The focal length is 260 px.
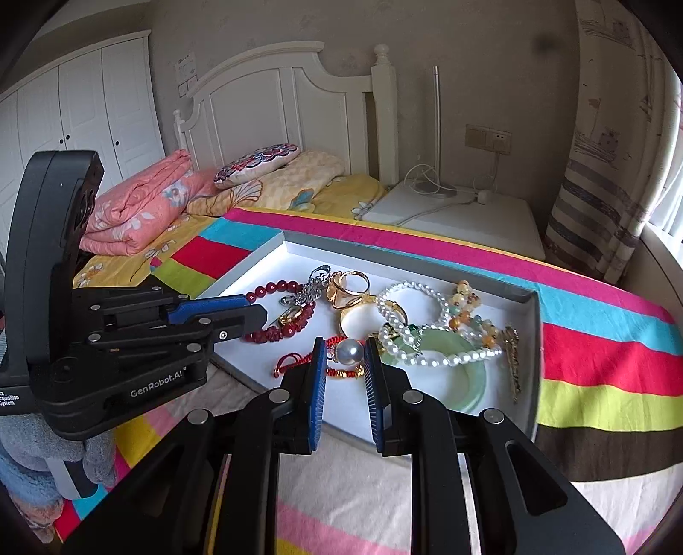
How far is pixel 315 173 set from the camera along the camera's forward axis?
36.02 inches

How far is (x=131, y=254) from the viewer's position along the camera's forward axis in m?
0.78

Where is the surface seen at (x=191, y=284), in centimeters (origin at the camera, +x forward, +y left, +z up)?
(29.8, 19.5, -0.3)

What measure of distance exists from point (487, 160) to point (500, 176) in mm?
76

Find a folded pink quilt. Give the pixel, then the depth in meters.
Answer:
(141, 205), 0.778 meters

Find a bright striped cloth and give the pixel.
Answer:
(598,354)

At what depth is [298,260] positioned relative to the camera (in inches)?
12.02

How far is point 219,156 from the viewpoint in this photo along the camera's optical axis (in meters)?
1.34

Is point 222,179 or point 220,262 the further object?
point 222,179

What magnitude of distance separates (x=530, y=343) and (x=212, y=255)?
0.40 metres

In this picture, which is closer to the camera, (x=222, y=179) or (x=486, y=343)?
(x=486, y=343)

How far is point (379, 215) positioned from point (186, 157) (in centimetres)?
98.4

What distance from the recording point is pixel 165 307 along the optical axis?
0.460 feet

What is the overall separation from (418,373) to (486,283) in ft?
0.34

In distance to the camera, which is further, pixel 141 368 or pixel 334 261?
pixel 334 261

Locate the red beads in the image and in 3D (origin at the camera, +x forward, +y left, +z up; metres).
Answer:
[273,288], at (0.259, 0.070, -0.006)

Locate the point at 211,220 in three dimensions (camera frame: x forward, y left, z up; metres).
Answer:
(0.886, 0.495, 0.232)

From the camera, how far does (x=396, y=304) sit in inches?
8.92

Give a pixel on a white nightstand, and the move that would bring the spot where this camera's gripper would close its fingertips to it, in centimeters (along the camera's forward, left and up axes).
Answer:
(461, 217), offset (54.4, -33.3, 21.7)

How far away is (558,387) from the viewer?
0.14 meters

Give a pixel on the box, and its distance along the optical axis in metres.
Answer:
(535, 337), 0.161 metres

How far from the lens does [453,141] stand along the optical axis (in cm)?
80.0
